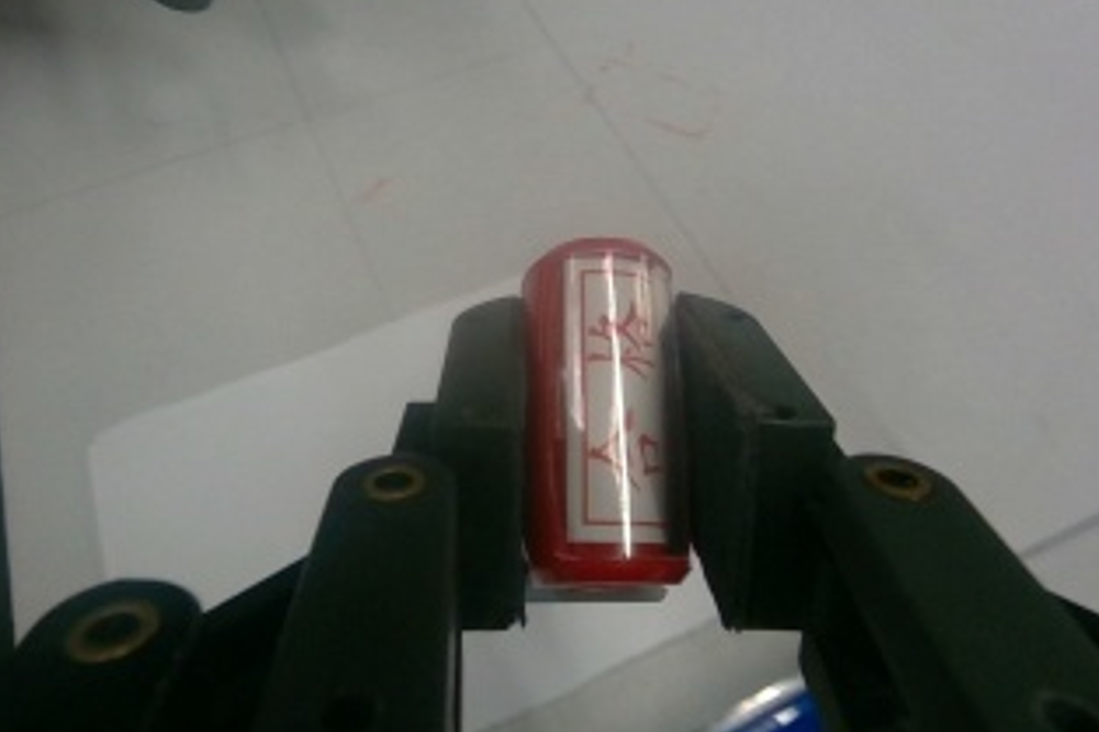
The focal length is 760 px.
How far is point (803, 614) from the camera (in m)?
0.08
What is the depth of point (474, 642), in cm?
17.0
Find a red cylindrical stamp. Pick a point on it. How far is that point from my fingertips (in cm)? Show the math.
Where the fingertips would meet: pixel (590, 362), depth: about 11.2 cm
Red cylindrical stamp: pixel (607, 534), depth: about 8.6 cm
Ahead = object depth - fingertip depth = 8.6 - 11.2 = -2.6 cm
Right of the fingertips: about 0.0 cm
Down from the fingertips: about 1.8 cm
Total distance = sqrt(ahead^2 + right^2 + down^2) = sqrt((-2.6)^2 + 0.0^2 + 1.8^2) = 3.2 cm
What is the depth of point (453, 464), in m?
0.08
